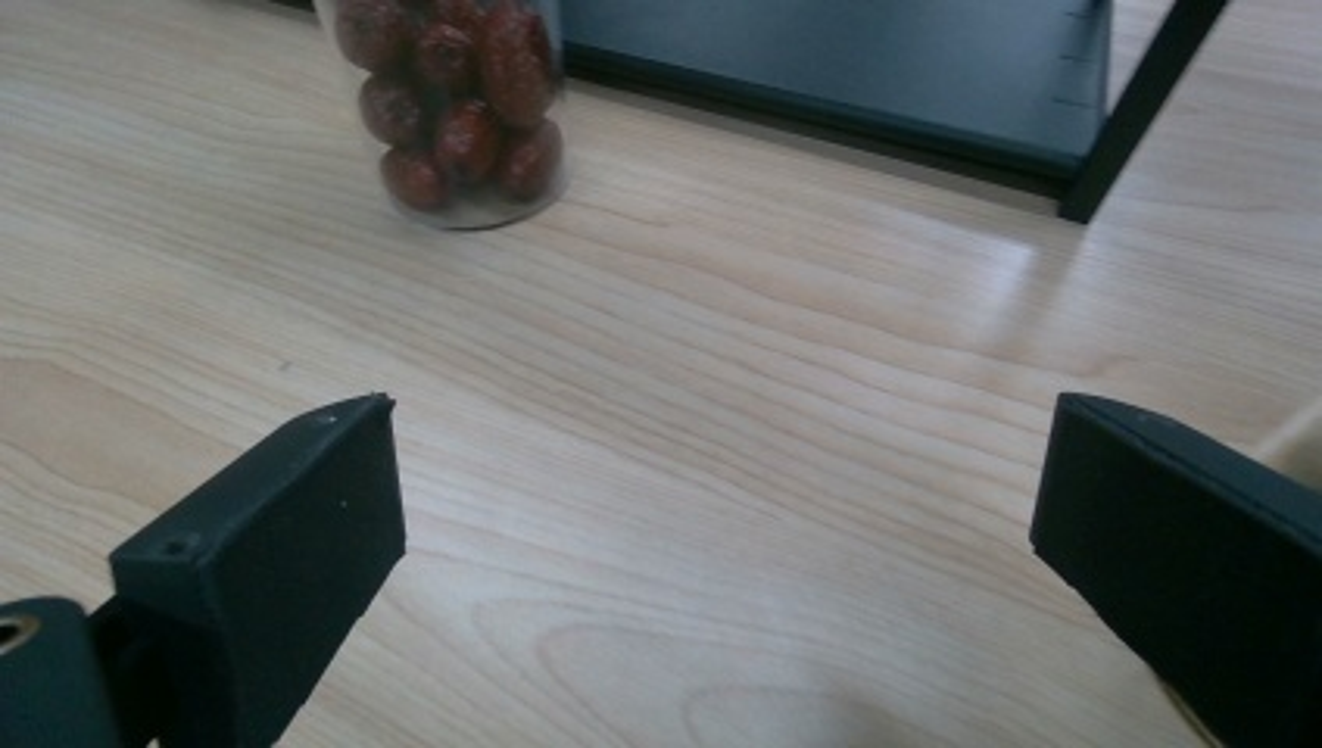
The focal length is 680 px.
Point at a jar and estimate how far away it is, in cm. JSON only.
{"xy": [453, 60], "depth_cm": 18.3}
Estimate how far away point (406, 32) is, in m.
0.17
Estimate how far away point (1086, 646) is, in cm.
13.2
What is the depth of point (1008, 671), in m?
0.13
